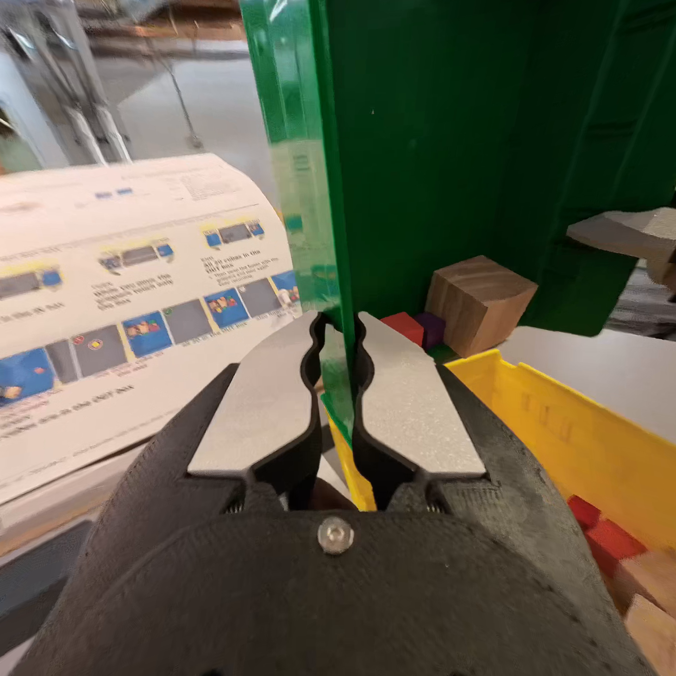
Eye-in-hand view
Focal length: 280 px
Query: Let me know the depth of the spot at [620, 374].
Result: 39.1 centimetres
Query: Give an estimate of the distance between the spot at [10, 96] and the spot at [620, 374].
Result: 433.3 centimetres
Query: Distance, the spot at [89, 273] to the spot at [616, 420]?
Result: 44.6 centimetres
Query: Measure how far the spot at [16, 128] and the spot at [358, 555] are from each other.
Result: 420.8 centimetres
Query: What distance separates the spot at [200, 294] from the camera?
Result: 25.7 centimetres
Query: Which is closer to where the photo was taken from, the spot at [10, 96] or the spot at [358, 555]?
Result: The spot at [358, 555]
